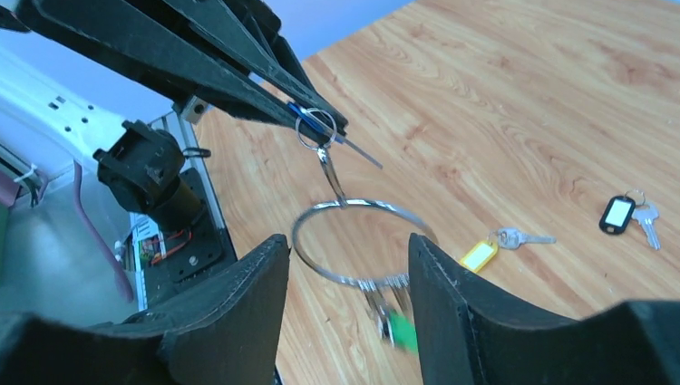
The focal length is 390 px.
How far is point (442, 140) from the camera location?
0.50m

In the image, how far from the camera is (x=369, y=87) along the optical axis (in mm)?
627

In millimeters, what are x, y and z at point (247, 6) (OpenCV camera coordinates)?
(-47, -94, 199)

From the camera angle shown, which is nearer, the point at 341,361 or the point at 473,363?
the point at 473,363

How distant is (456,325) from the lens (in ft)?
0.26

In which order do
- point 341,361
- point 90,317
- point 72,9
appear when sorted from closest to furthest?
point 72,9, point 341,361, point 90,317

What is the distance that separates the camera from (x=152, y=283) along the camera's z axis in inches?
19.20

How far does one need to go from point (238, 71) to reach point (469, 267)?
0.30 meters

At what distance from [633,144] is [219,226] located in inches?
19.85

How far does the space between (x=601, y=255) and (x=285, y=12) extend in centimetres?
64.2

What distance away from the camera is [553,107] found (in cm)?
48.6

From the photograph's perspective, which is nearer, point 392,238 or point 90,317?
point 392,238

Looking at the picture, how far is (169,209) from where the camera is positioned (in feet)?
1.61

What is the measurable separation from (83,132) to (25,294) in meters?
0.30

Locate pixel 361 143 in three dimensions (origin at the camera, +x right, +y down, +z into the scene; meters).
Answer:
(0.030, -0.069, 0.547)

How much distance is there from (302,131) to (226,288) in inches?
3.75

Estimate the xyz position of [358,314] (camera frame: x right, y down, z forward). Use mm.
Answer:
(19, 123, 387)

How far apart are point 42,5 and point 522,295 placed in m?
0.38

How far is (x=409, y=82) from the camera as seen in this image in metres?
0.60

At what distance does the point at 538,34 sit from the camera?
587 mm

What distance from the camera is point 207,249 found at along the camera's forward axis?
49.4cm

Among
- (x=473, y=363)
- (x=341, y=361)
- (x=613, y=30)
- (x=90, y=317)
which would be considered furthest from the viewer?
(x=613, y=30)

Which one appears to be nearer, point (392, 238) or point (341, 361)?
point (341, 361)
